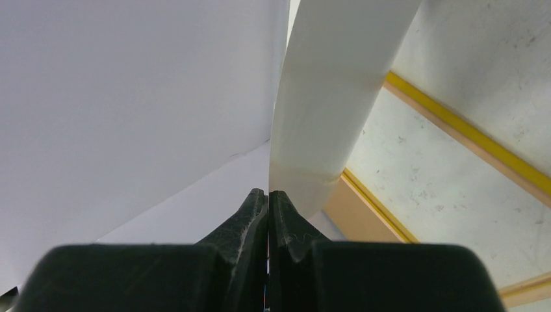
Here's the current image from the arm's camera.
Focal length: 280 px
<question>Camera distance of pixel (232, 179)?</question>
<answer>Approximately 41.2 in.</answer>
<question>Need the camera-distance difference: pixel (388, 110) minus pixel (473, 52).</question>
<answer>Around 6.5 in deeper.</answer>
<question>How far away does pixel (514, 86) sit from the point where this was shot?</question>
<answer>Pixel (514, 86) sits about 11.8 in away.</answer>
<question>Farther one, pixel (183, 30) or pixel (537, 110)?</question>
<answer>That would be pixel (183, 30).</answer>
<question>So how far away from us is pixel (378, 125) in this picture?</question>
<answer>It's roughly 20.6 in from the lens.</answer>
